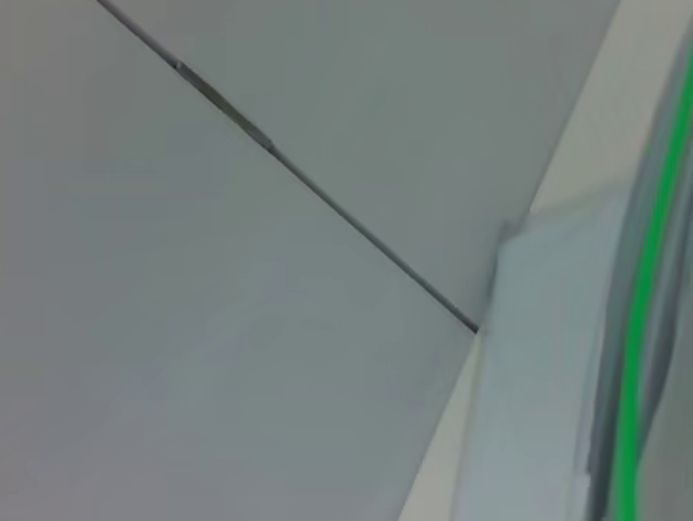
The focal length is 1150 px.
Query: From the camera's point of view, which is nearer: point (589, 161) or point (247, 137)?
Result: point (247, 137)
Query: Work out whether point (180, 52) or point (519, 74) is the more distant one.
Result: point (519, 74)
Query: Camera distance of point (497, 359) in centimeters? Leave out the unit.
Result: 47.1
Query: Which has the lower depth value, point (158, 417) or point (629, 110)?
Result: point (158, 417)
Query: how far apart point (497, 359) and point (589, 161)
In centimeters, please. Leave out the unit.
Result: 10.1
